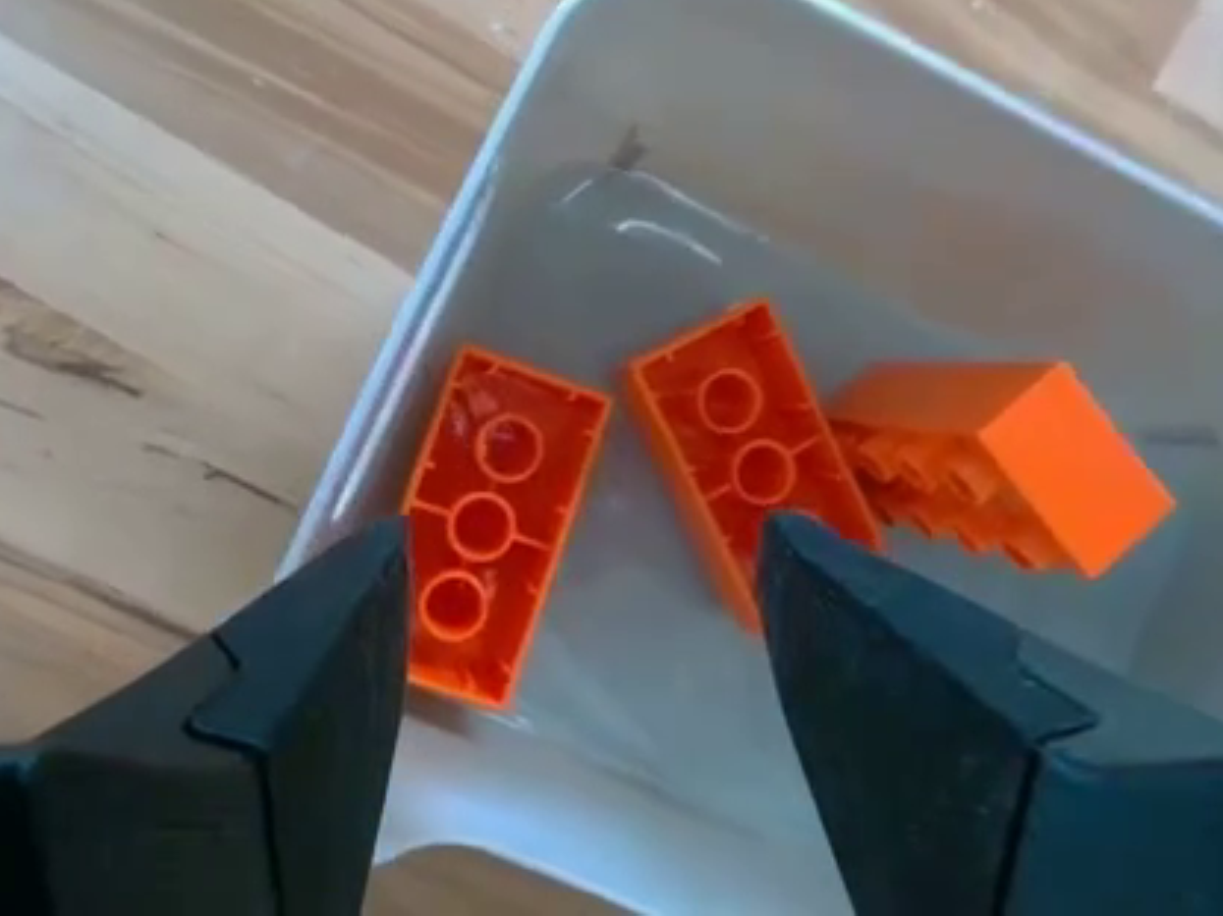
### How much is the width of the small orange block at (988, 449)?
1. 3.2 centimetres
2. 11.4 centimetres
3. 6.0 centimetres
1

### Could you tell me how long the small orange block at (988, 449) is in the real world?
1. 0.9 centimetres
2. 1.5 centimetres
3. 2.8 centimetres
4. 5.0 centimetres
4

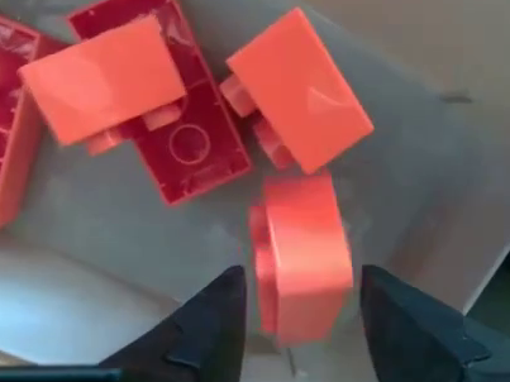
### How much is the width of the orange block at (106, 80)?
1.9 centimetres

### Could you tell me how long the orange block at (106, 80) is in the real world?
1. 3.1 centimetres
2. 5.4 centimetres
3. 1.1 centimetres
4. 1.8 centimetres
1

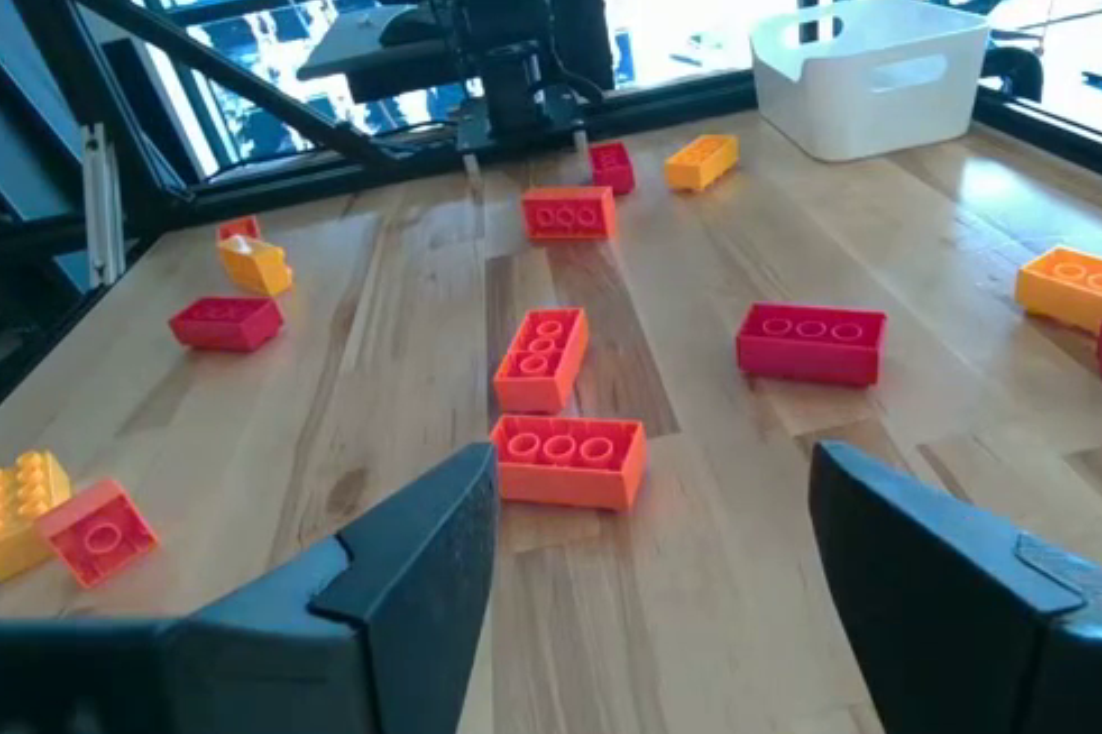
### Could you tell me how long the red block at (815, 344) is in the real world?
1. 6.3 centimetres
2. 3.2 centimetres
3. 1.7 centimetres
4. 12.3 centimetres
1

